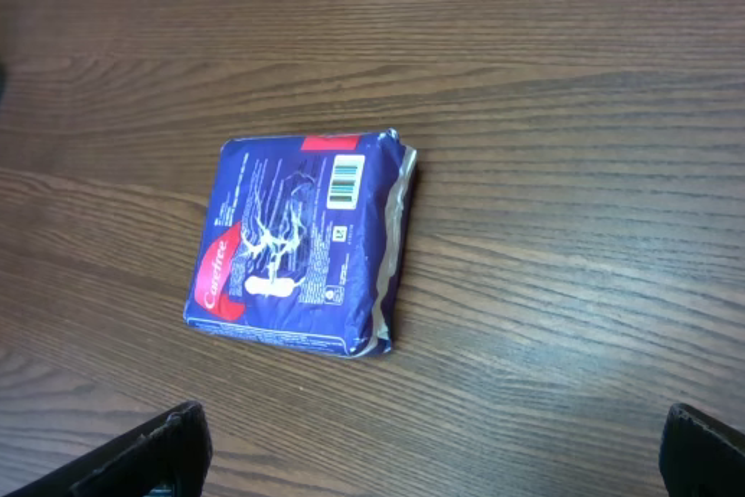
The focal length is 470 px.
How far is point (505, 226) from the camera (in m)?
0.290
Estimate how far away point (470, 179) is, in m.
0.304
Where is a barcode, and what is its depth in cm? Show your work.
Position in the image: (348, 163)
Endpoints: (340, 210), (349, 156)
Size in the image = √((349 - 340)² + (210 - 156)²) = 55 px
True size ≈ 3.2 cm
Depth = focal length × true size / size in the image = 470 × 3.2 / 55 = 27.3 cm
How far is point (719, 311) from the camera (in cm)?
24.3
